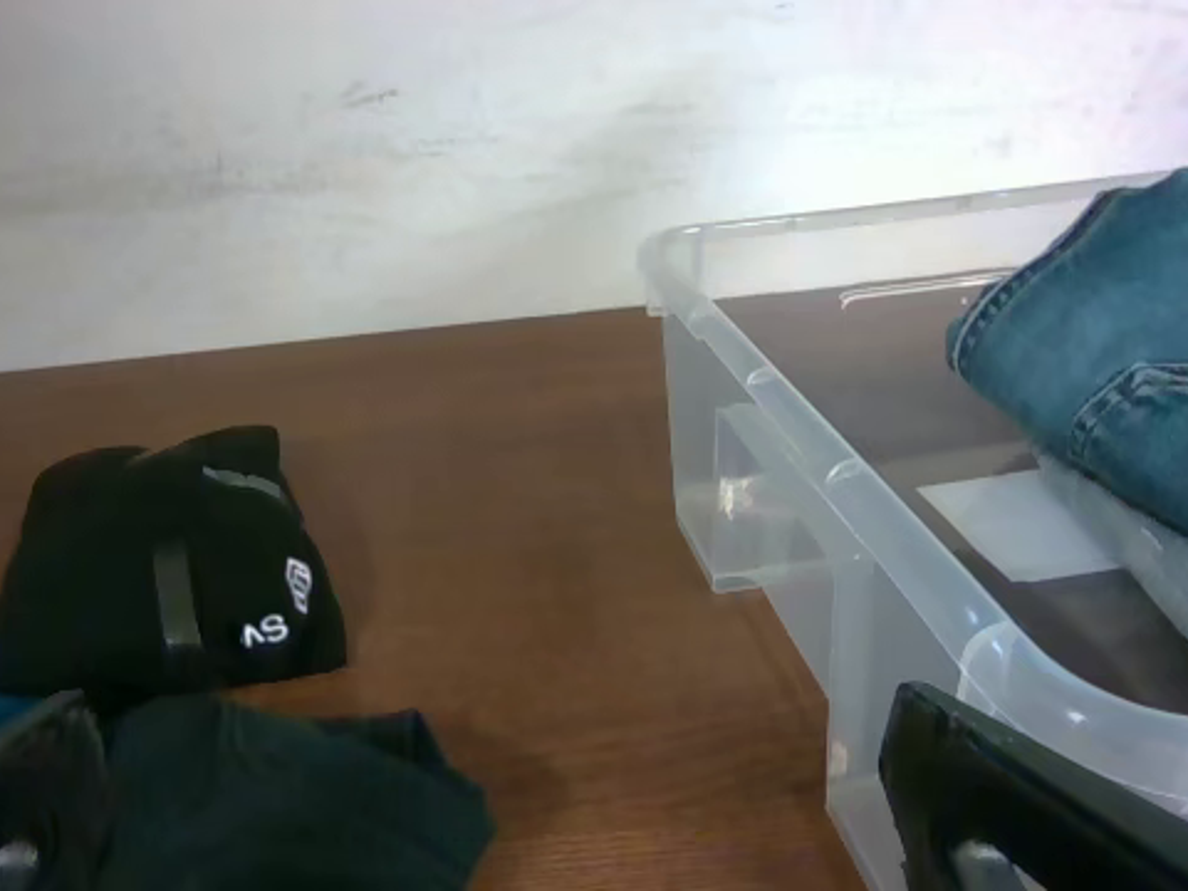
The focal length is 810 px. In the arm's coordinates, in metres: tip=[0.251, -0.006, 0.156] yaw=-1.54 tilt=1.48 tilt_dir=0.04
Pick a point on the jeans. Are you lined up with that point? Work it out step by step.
Jeans: at (1122, 345)
Going straight down, the gripper lands: below the picture
Gap right in the picture ≈ 0.234 m
Gap up in the picture ≈ 0.218 m
Picture right, in the arm's axes = (cos(yaw), sin(yaw)) = (cos(-1.54), sin(-1.54)) = (0.031, -1.000)
Picture up, in the arm's axes = (-sin(yaw), cos(yaw)) = (1.000, 0.031)
Move = gap right · picture right + gap up · picture up = 0.234 · (0.031, -1.000) + 0.218 · (1.000, 0.031) = (0.225, -0.227) m
Goal = tip + move = (0.251, -0.006) + (0.225, -0.227) = (0.476, -0.233) m
Length of the move = √(0.225² + (-0.227)²) = 0.320 m
Lined up (within 0.02 m)? 0.320 ≥ 0.02, so no
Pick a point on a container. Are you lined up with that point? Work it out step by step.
Container: at (763, 280)
Going straight down, the gripper lands: below the picture
Gap right in the picture ≈ 0.111 m
Gap up in the picture ≈ 0.274 m
Picture right, in the arm's axes = (cos(yaw), sin(yaw)) = (cos(-1.54), sin(-1.54)) = (0.031, -1.000)
Picture up, in the arm's axes = (-sin(yaw), cos(yaw)) = (1.000, 0.031)
Move = gap right · picture right + gap up · picture up = 0.111 · (0.031, -1.000) + 0.274 · (1.000, 0.031) = (0.277, -0.103) m
Goal = tip + move = (0.251, -0.006) + (0.277, -0.103) = (0.528, -0.109) m
Length of the move = √(0.277² + (-0.103)²) = 0.296 m
Lined up (within 0.02 m)? 0.296 ≥ 0.02, so no
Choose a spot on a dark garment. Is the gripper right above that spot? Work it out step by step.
Dark garment: at (268, 803)
Going straight down, the gripper lands: below the picture
Gap right in the picture ≈ -0.076 m
Gap up in the picture ≈ 0.083 m
Picture right, in the arm's axes = (cos(yaw), sin(yaw)) = (cos(-1.54), sin(-1.54)) = (0.031, -1.000)
Picture up, in the arm's axes = (-sin(yaw), cos(yaw)) = (1.000, 0.031)
Move = gap right · picture right + gap up · picture up = -0.076 · (0.031, -1.000) + 0.083 · (1.000, 0.031) = (0.081, 0.079) m
Goal = tip + move = (0.251, -0.006) + (0.081, 0.079) = (0.332, 0.073) m
Length of the move = √(0.081² + 0.079²) = 0.113 m
Lined up (within 0.02 m)? 0.113 ≥ 0.02, so no
